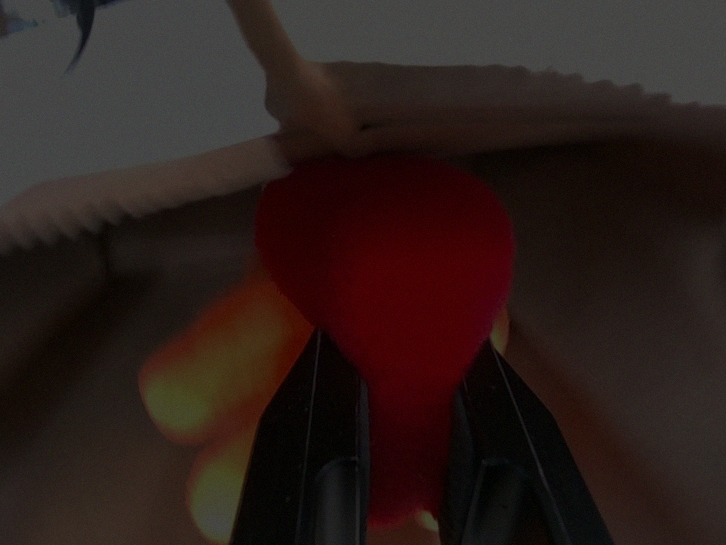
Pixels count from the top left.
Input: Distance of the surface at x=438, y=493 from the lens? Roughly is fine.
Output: 72 millimeters
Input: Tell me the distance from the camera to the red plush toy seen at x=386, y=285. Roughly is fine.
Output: 71 millimeters
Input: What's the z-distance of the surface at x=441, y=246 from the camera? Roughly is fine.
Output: 72 millimeters
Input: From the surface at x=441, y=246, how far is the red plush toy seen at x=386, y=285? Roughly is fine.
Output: 11 millimeters
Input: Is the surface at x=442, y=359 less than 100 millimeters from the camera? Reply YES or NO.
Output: YES
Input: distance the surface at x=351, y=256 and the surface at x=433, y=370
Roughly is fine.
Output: 23 millimeters
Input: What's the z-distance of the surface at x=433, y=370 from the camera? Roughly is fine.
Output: 67 millimeters
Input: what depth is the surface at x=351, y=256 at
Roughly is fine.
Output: 74 millimeters
